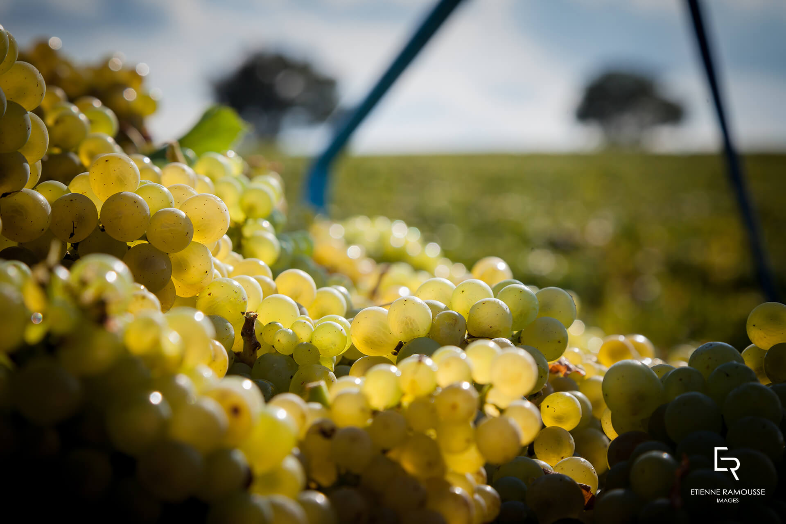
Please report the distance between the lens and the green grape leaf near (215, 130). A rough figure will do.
Around 27 centimeters.
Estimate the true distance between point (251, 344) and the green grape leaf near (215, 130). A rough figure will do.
The distance is about 12 centimeters.
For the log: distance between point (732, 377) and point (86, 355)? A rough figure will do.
Straight line: 16 centimeters.
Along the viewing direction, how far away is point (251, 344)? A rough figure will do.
I'd say 18 centimeters.
